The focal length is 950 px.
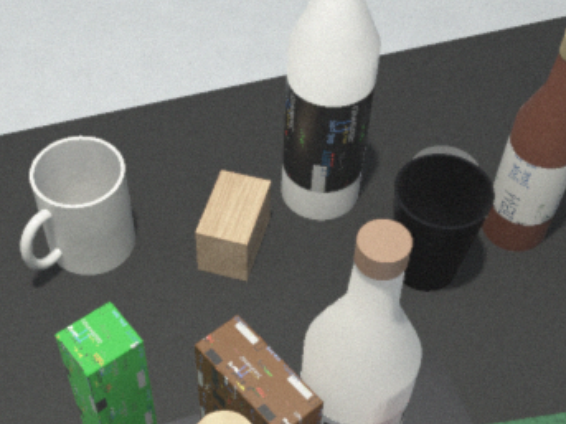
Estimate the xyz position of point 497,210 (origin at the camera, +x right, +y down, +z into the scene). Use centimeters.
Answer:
(19.5, -0.1, 88.2)

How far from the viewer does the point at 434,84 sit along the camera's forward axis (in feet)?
3.427

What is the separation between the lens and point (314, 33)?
0.771 meters

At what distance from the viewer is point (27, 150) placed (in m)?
0.968

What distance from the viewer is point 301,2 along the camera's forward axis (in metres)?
2.079

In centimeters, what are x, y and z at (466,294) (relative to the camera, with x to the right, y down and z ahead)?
(16.7, 7.6, 87.2)

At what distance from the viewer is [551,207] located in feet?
2.830

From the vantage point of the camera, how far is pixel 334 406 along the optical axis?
0.606 metres

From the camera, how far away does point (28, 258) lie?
32.10 inches

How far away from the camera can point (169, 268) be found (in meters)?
0.880

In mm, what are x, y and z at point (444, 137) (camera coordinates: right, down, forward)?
(165, -75, 996)

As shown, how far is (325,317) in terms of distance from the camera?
1.958 feet
